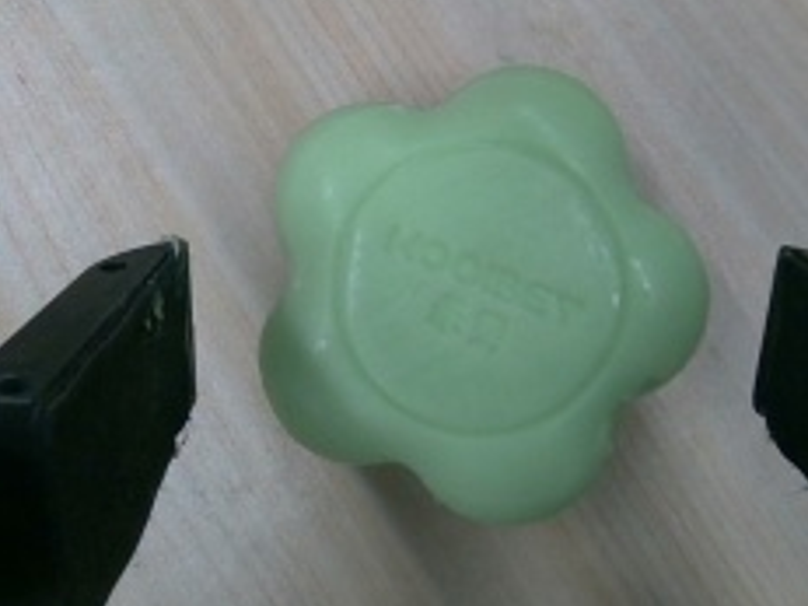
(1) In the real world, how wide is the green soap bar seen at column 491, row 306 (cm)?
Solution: 5.9
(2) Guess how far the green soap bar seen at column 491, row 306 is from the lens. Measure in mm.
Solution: 99
